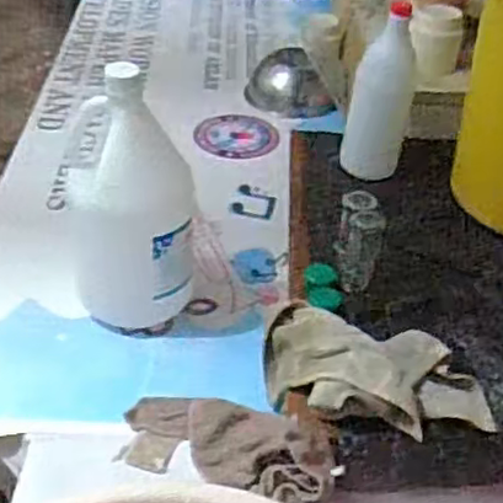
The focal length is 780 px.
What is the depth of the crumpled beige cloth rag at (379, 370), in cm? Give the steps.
Edges: (262, 352), (487, 402)
Real size ≈ 25.2 cm
Size in the image = √((487 − 262)² + (402 − 352)²) = 230 px
Depth = focal length × real size ÷ size in the image = 780 × 25.2 ÷ 230 = 85.5 cm
